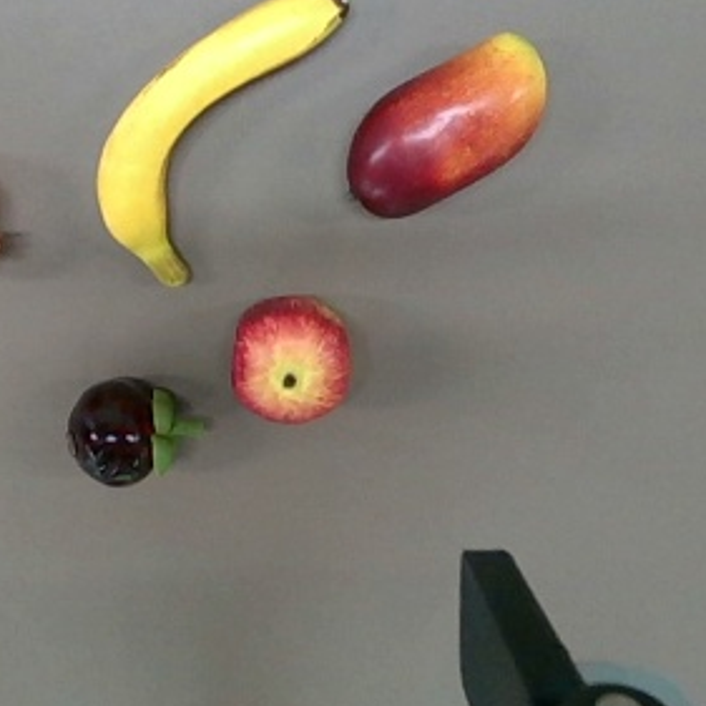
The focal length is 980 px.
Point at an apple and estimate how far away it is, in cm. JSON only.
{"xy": [292, 342], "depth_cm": 53.0}
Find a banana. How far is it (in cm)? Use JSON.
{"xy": [280, 28], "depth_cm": 52.2}
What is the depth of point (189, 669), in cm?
64.7
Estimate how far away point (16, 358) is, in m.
0.60
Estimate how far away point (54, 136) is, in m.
0.57
